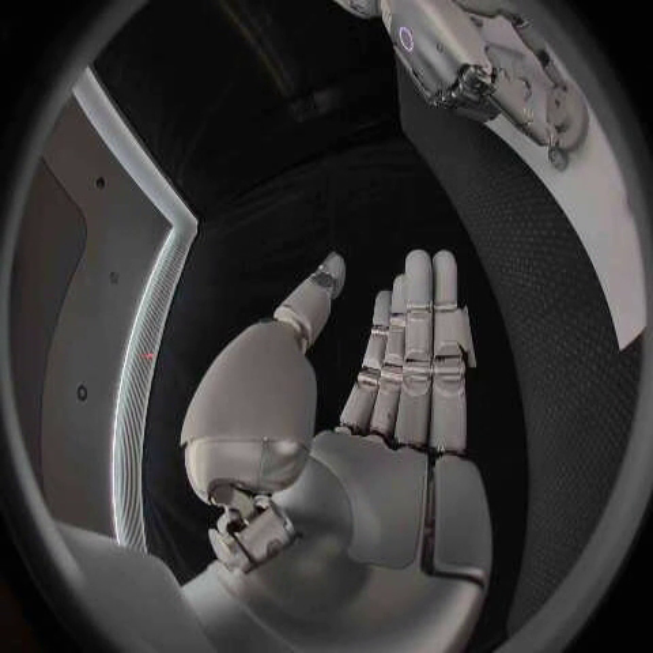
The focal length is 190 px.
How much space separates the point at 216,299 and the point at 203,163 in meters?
0.90

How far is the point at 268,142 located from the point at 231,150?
0.855ft

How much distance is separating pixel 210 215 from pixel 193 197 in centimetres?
20.1

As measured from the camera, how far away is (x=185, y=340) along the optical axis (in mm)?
804

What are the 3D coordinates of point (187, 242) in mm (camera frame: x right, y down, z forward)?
(-1139, -542, 1169)

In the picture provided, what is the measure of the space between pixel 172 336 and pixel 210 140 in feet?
3.41

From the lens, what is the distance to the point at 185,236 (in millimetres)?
1156

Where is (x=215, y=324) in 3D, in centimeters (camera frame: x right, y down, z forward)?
(-52.7, -1.2, 76.6)

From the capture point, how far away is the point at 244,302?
29.64 inches

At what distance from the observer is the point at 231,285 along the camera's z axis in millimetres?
829

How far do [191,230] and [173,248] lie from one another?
24.9 cm

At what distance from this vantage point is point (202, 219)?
1.32 meters

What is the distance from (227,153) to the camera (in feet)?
3.10

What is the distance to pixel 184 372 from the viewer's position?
729mm

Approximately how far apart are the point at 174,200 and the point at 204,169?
13.79 inches

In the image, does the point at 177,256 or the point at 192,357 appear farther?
the point at 177,256

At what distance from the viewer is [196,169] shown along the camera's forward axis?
0.96 meters

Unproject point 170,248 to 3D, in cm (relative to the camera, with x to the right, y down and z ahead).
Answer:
(-116.0, -46.4, 101.5)

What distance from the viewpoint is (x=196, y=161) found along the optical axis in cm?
91.4
